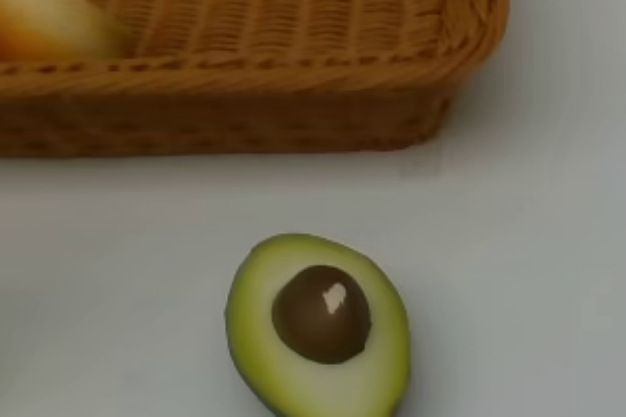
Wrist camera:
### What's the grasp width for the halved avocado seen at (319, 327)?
about 7.1 cm

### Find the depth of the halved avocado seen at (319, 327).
about 44.1 cm

